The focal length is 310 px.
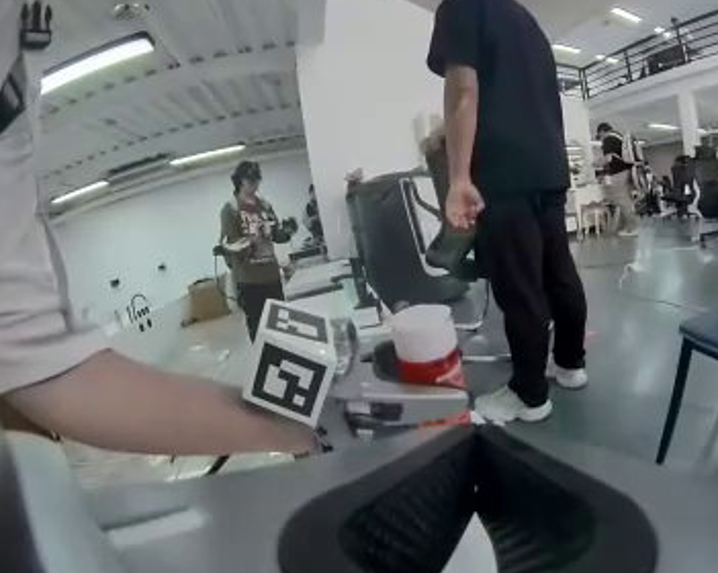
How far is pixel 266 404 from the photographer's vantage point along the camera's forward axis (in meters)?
0.25

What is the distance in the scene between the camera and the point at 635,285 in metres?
1.58

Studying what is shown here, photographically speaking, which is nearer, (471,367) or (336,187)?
(471,367)

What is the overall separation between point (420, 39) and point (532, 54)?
10.957ft

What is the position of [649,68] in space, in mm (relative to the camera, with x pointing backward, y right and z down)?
(-3196, 4851, -4165)

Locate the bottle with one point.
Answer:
(426, 344)

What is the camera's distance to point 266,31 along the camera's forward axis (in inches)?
94.21

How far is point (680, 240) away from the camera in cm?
217.9

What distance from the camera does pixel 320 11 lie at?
1.88 metres

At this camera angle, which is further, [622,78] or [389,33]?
[622,78]

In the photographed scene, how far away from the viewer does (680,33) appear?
232.9 centimetres

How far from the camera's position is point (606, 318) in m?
1.34

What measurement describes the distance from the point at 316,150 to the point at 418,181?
1.01 metres

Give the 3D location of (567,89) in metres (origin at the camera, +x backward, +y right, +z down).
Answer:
(-4.737, 3.996, -4.255)

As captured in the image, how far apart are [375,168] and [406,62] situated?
1.42 meters

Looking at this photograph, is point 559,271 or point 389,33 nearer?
point 559,271

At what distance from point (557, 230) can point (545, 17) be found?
24.925 ft

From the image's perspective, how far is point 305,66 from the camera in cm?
240.7
